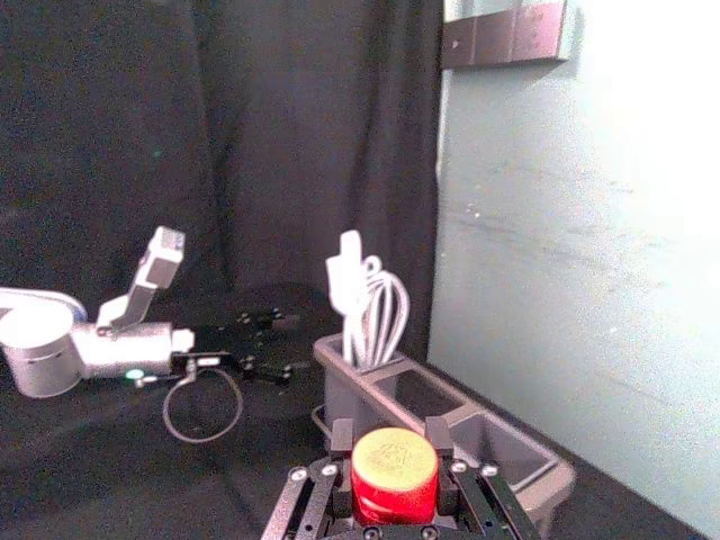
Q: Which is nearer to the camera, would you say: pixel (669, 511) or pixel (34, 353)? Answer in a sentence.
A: Comparing pixel (669, 511) with pixel (34, 353), the nearer to the camera is pixel (34, 353).
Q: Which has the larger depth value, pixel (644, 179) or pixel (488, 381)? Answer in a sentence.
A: Of pixel (644, 179) and pixel (488, 381), the one sitting further away is pixel (488, 381).
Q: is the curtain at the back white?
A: no, the curtain is black.
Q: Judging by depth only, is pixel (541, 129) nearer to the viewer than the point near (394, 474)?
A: nope
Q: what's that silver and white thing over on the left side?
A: it's a robot arm with a black gripper on its end.
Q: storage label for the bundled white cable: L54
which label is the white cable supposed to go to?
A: the white cable should go to L54.
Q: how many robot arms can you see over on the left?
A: just one
